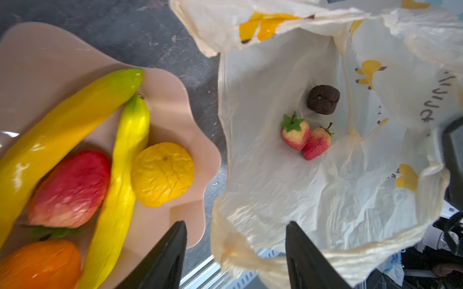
For a robot that picked up the yellow-orange fruit seen at [162, 174], which way would it carry it to reach the dark brown fruit seen at [323, 98], left or right in the frame? -> right
Is the dark brown fruit seen at [323, 98] found to the left or right of the big red strawberry seen at [70, 187] in this wrist-cam image? -> right
in the photo, does the dark brown fruit seen at [323, 98] have to go down or up to get to the big red strawberry seen at [70, 187]? -> down
To reach the dark brown fruit seen at [323, 98] in this image, which way should the yellow-orange fruit seen at [162, 174] go vertically? -> up
Does forward motion of 30 millimeters put the gripper's fingertips on the far side of the point level with the yellow-orange fruit seen at [162, 174]? (yes/no) -> no
gripper goes 540 millimeters forward, fingertips past the dark brown fruit seen at [323, 98]? (yes/no) -> yes
Is advancing the gripper 100 millimeters enough to take its fingertips past the big red strawberry seen at [70, 187]? (yes/no) -> yes
